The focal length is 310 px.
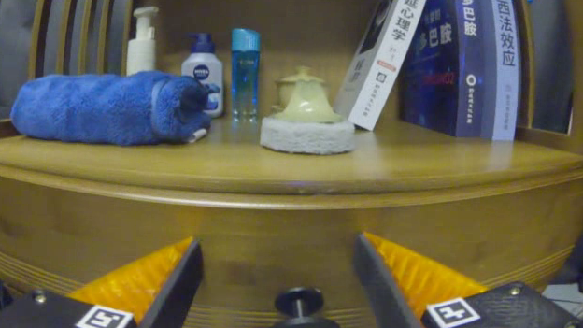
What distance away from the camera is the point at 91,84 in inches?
7.82

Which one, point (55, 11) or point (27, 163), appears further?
point (55, 11)

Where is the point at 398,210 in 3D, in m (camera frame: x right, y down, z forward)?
(0.057, 0.030, 0.155)

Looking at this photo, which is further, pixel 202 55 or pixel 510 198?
pixel 202 55

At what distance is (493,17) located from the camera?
244 millimetres

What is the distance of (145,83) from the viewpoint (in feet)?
0.677

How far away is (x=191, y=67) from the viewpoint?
1.301 ft

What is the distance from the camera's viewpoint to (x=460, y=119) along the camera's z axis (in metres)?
0.305

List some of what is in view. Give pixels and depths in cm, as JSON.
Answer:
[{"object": "rolled blue towel", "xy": [107, 106], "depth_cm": 19.3}]

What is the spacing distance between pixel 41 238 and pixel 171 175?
0.377 feet

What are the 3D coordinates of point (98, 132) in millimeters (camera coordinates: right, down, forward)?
(-147, -23, 200)

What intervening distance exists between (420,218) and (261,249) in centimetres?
8.8

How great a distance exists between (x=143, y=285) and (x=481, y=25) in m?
0.395

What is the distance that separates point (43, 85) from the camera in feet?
0.624

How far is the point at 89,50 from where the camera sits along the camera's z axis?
12.35 inches

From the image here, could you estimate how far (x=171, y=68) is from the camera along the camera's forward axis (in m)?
0.461

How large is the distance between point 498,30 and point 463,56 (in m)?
0.057

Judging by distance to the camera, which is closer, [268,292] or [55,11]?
[268,292]
